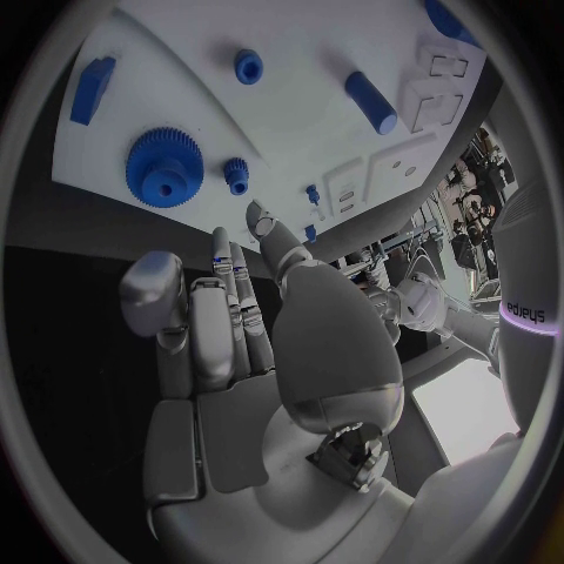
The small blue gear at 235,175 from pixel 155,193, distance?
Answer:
63 mm
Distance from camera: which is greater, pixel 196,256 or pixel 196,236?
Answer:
pixel 196,256
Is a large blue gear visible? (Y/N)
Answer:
Y
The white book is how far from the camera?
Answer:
This image doesn't seem to have a white book in it.
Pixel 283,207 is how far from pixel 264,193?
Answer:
44 mm
